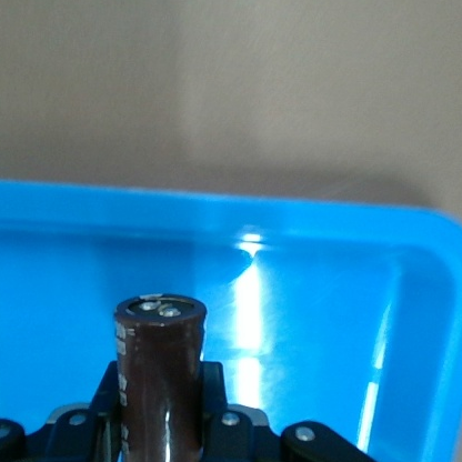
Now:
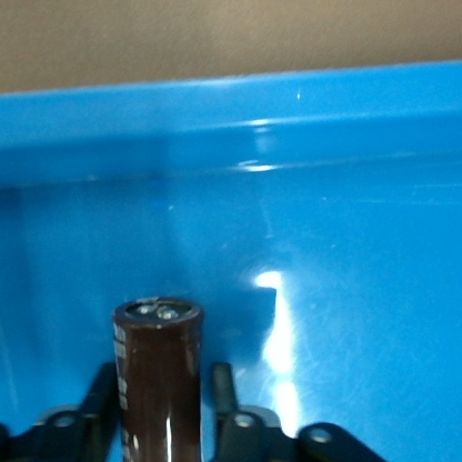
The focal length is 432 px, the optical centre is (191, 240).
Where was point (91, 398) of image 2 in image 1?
on the gripper
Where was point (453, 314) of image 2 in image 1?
[301, 365]
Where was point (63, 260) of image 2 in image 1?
[11, 285]
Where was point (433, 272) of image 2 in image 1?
[290, 333]
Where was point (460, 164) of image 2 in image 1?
[322, 258]
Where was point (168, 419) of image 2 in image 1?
moved
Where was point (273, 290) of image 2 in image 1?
hidden
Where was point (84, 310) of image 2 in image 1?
[23, 323]
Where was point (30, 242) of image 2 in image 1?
out of view
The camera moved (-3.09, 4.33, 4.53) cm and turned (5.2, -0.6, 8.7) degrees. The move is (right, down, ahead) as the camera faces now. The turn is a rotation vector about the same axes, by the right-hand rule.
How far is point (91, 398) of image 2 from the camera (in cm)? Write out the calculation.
Same point in image 1: it moves with the camera, so can't triangulate
Estimated depth ≈ 13.4 cm
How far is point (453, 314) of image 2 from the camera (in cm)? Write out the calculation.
Same point in image 1: (301, 365)
Lens distortion: small
Without the rotation = (301, 365) rotated by (-5.2, 0.6, -8.7) degrees = (330, 390)
Parallax in x = 330 − 453 = -123 px
Pixels from centre = 330 − 191 = 139 px
Depth = (focal length × move right − pixels from centre × move ahead) ÷ parallax = (432 × (-3.09) − 139 × 4.53) ÷ (-123) = (-1334.88 − 629.67) ÷ (-123) = -1964.55 ÷ (-123) = 16.0 cm
